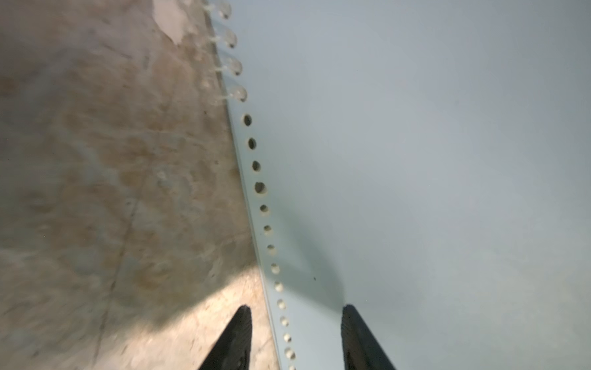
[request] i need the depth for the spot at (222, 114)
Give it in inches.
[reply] Roughly 3.9 in.
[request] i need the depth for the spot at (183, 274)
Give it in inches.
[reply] Roughly 3.9 in.
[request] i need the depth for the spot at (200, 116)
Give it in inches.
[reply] Roughly 3.8 in.
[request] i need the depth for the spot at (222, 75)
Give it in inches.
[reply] Roughly 3.8 in.
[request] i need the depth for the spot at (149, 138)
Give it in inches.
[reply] Roughly 3.5 in.
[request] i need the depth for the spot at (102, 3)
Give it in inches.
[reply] Roughly 3.1 in.
